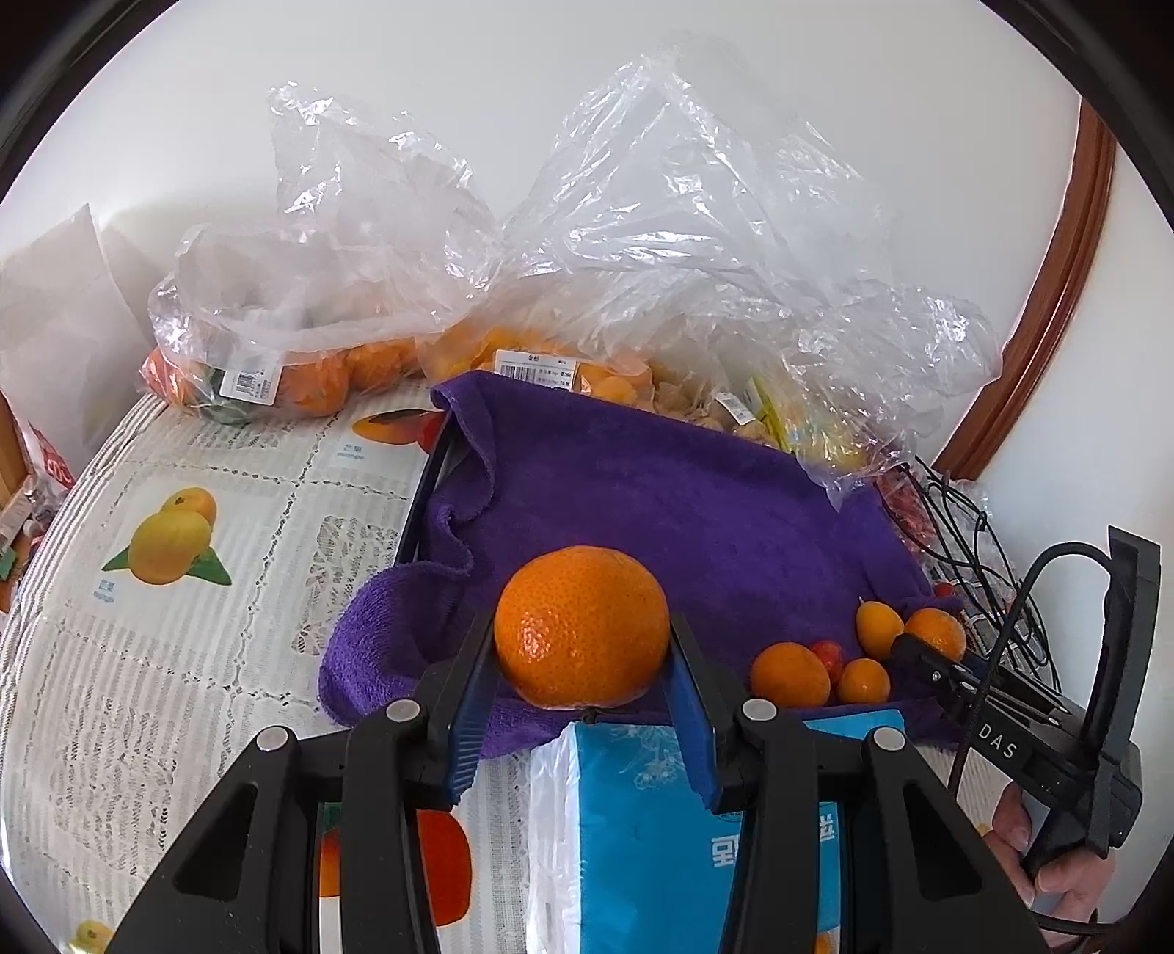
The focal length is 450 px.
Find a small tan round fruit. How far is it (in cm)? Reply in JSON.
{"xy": [193, 498], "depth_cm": 18.1}
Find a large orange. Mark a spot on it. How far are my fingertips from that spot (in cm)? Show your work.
Where the fingertips would meet: pixel (578, 626), depth ≈ 13.1 cm
Large orange: pixel (580, 624), depth ≈ 9.0 cm
Ahead = object depth - fingertip depth = 9.0 - 13.1 = -4.1 cm
Right of the fingertips ≈ 0.0 cm
Down from the fingertips ≈ -1.1 cm
Total distance = √(ahead² + right² + down²) = √((-4.1)² + 0.0² + (-1.1)²) = 4.2 cm
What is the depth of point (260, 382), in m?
0.203
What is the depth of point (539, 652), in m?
0.089
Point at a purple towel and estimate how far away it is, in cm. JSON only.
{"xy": [748, 548], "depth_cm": 27.9}
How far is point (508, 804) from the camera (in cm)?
14.2
